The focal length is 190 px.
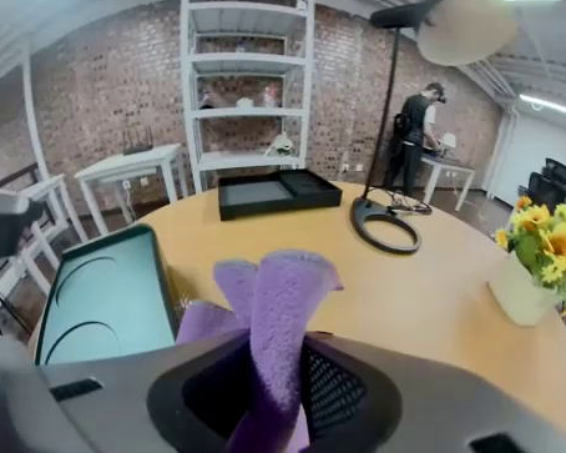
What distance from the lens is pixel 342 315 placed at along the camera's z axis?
211 mm

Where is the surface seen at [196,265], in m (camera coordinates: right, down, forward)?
(-0.138, 0.061, 0.280)

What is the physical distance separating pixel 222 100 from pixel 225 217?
2.04m

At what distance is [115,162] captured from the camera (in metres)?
1.26

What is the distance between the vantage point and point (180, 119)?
5.948 ft

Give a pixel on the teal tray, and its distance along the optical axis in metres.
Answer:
(106, 295), 0.142 metres

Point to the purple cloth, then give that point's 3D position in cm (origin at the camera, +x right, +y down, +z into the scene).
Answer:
(279, 295), at (-0.1, 3.2, 8.4)

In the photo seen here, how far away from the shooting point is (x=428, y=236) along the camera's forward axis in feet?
1.20

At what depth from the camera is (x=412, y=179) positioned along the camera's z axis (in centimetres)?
208.5

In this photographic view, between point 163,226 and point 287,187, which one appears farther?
point 287,187

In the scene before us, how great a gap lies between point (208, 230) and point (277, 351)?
33.3 cm

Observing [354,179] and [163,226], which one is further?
[354,179]

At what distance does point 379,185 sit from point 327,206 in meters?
2.75

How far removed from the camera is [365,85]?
2017 millimetres

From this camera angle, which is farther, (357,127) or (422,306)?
(357,127)

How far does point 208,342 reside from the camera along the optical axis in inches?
2.85

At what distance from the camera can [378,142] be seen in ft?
1.26

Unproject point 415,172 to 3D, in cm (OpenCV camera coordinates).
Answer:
(165.6, -68.7, 206.2)

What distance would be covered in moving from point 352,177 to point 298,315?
2.82 metres
